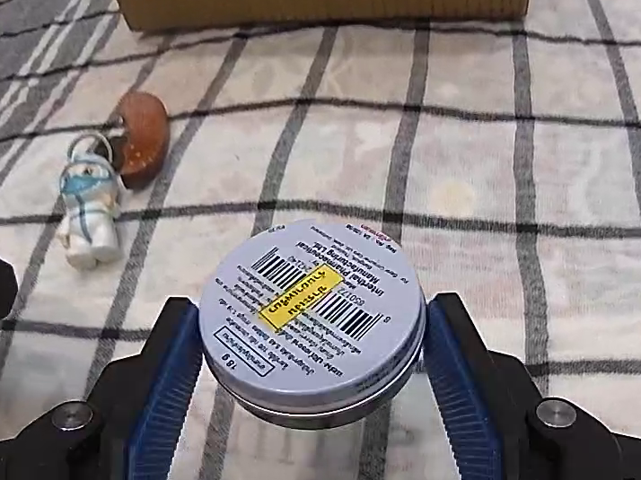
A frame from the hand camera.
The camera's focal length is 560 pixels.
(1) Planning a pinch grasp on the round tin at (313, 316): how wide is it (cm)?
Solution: Best guess: 4.6 cm.
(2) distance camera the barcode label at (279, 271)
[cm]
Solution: The depth is 11.9 cm.
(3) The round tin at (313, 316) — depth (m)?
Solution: Depth: 0.110 m.
